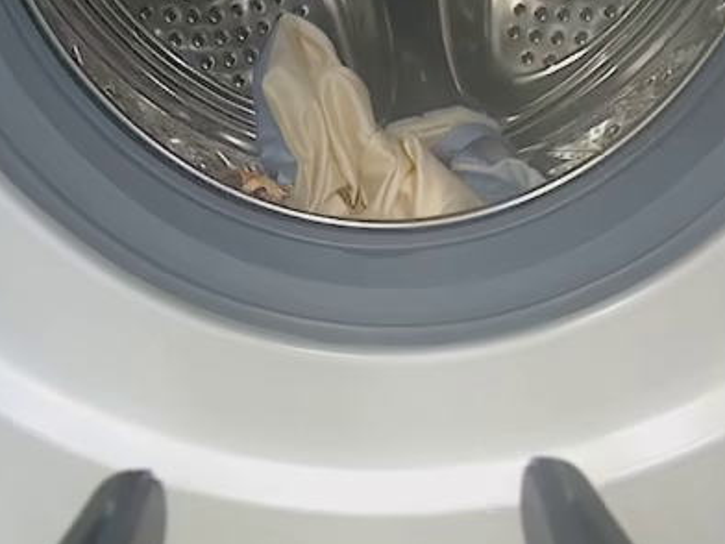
Question: How far away from the viewer does the point at (x=289, y=346) sit? Roughly is fine.
Answer: 0.36 metres.

Question: distance the point at (x=685, y=511) and the point at (x=143, y=167)
Roughly is fine.
Answer: 0.27 metres.

Question: Is it more than 0.18 metres from the camera to the point at (x=685, y=511)? Write 1 for yes and 0 for no.
Answer: 1

Question: Depth to the point at (x=143, y=167), please. Roughly is fine.
Answer: 0.34 metres.

Question: Give the depth of the point at (x=703, y=391) relative to the camera. Roughly is fine.
Answer: 0.36 metres.

Question: how about the point at (x=30, y=374), is it farther than 0.8 metres from the camera
Write 1 for yes and 0 for no.
Answer: 0

